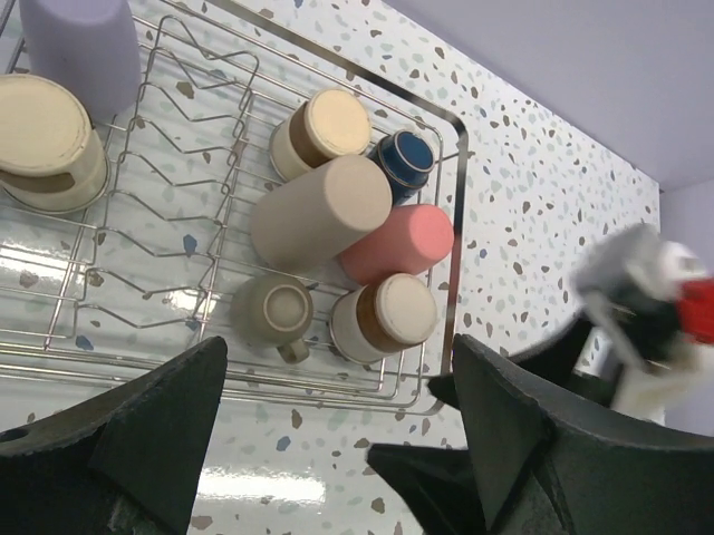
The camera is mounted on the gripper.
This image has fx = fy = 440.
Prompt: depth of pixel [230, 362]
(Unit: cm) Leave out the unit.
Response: 41.2

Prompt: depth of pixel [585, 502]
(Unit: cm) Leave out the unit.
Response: 6.3

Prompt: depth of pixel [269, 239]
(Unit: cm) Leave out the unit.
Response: 39.0

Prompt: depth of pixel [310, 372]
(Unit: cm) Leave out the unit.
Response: 45.1

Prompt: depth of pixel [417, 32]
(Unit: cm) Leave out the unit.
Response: 60.7

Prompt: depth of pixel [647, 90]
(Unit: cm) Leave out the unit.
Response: 67.2

